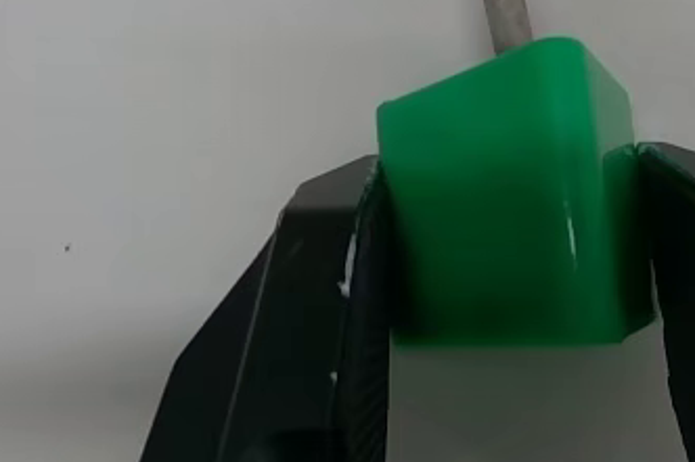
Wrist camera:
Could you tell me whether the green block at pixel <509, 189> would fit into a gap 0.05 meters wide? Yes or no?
Yes.
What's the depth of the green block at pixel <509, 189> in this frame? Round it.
8 centimeters.
